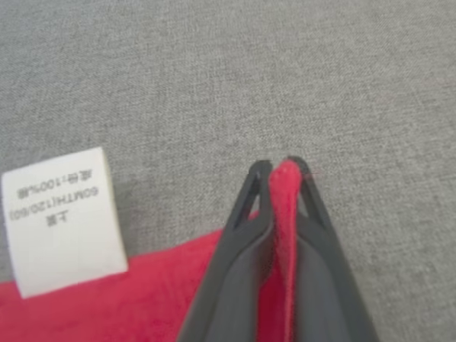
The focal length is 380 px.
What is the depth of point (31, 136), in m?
0.129
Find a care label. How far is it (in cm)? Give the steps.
Pixel: (62, 221)
Opposite edges: (48, 159), (73, 284)
Size in the image = sqrt((73 - 48)**2 + (284 - 159)**2) = 127 px
Real size ~ 3.1 cm
Distance from the camera = focal length * real size / size in the image = 380 * 3.1 / 127 = 9.3 cm
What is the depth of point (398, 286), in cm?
9.3
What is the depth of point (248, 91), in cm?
13.2
